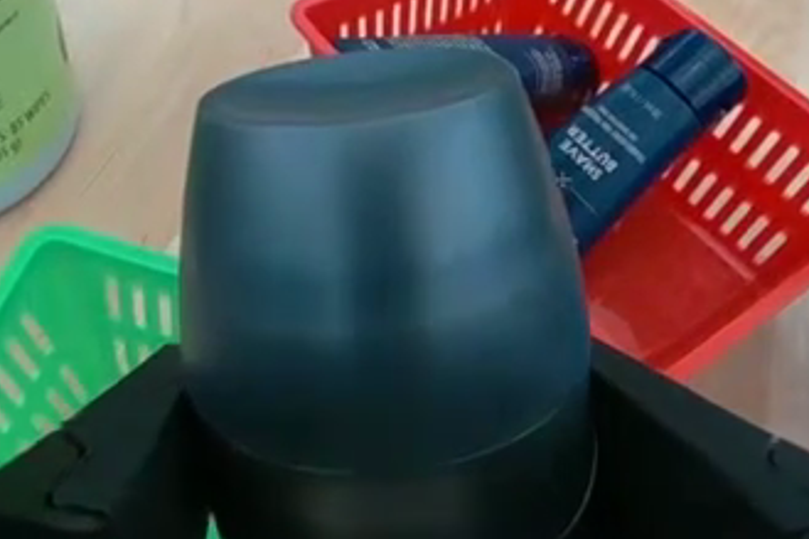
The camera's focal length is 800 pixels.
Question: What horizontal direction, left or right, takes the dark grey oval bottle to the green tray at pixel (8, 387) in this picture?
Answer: left

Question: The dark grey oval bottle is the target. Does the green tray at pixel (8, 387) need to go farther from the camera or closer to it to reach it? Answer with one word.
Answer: closer

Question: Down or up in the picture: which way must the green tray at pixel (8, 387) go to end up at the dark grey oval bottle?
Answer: up

